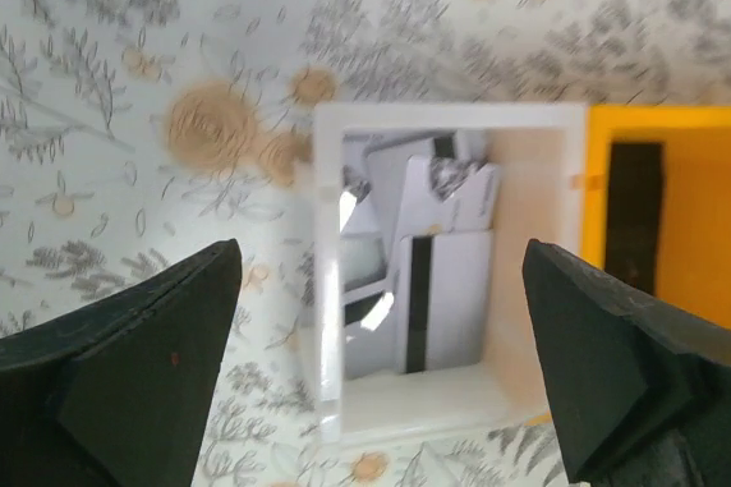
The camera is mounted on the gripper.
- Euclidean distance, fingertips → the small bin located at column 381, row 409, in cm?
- Roughly 18.2 cm.
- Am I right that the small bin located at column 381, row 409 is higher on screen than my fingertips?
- No.
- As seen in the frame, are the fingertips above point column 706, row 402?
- Yes.
